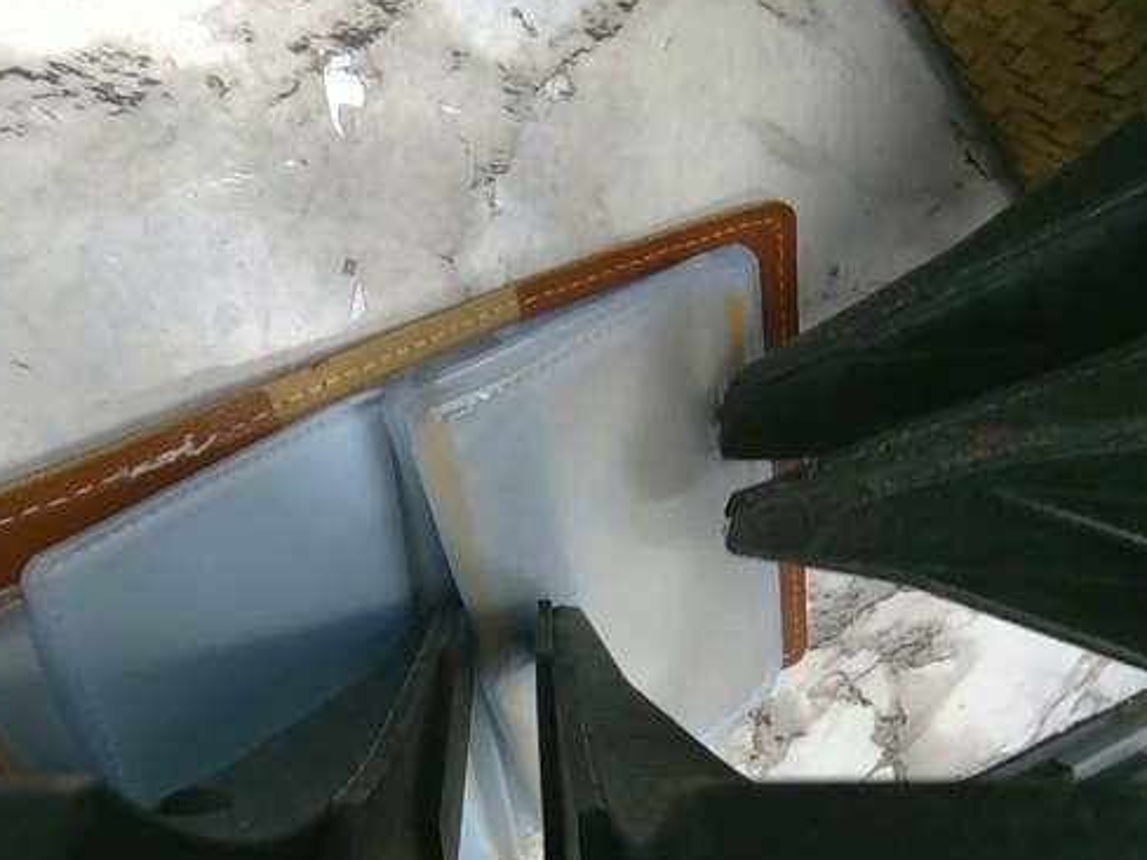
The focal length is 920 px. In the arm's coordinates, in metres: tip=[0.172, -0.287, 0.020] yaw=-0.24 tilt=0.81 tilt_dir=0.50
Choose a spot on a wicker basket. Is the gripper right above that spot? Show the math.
Wicker basket: pixel (1065, 29)
Where the gripper would land: (502, 626)
Offset right in the image ≈ 0.104 m
Offset up in the image ≈ 0.091 m
Image right, in the arm's axes = (cos(yaw), sin(yaw)) = (cos(-0.24), sin(-0.24)) = (0.971, -0.238)
Image up, in the arm's axes = (-sin(yaw), cos(yaw)) = (0.238, 0.971)
Move = offset right × image right + offset up × image up = 0.104 × (0.971, -0.238) + 0.091 × (0.238, 0.971) = (0.123, 0.064) m
Goal = tip + move = (0.172, -0.287) + (0.123, 0.064) = (0.295, -0.223) m
Distance to move = √(0.123² + 0.064²) = 0.139 m
Lined up (within 0.02 m)? 0.139 ≥ 0.02, so no
